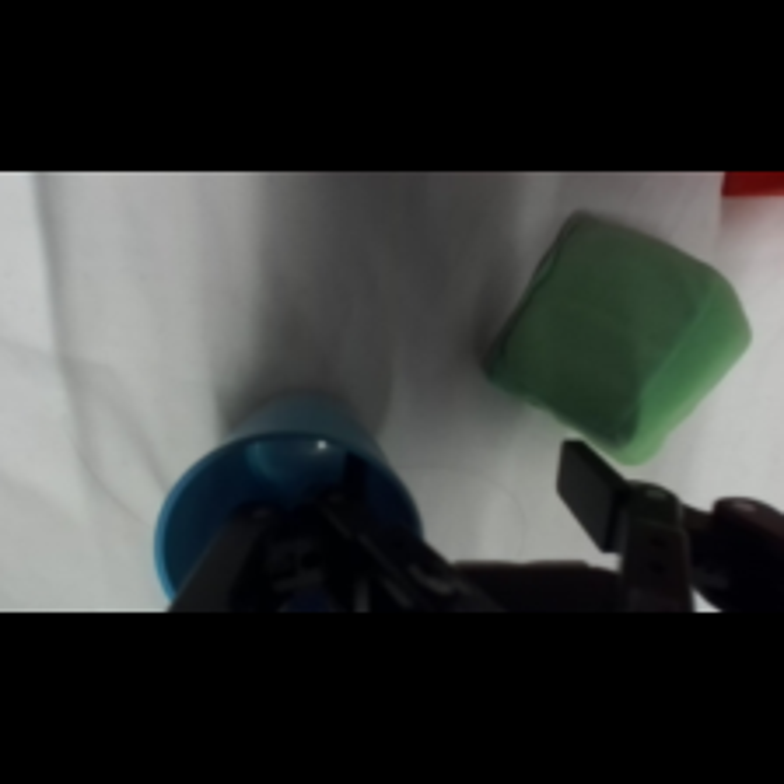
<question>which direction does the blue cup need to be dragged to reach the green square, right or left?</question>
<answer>right</answer>
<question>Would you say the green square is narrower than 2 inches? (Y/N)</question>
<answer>N</answer>
